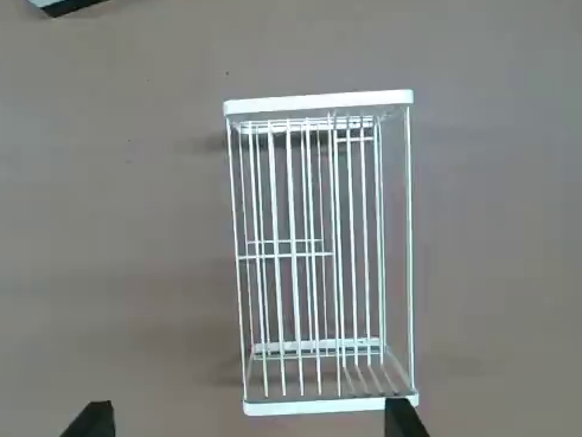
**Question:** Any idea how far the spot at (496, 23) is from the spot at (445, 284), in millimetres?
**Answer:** 345mm

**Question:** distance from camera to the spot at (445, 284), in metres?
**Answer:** 0.626m

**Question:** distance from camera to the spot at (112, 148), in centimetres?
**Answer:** 60.4cm

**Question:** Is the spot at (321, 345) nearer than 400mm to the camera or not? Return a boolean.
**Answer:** false

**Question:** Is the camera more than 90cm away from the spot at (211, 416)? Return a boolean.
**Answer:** false

